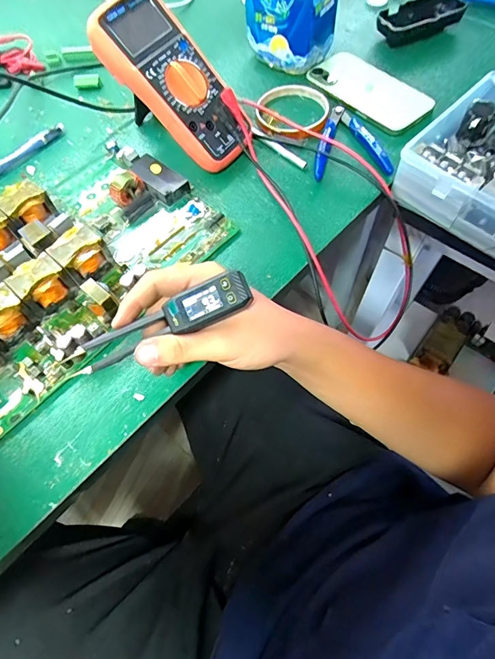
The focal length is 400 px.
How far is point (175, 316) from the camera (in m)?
0.265
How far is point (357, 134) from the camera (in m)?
0.418
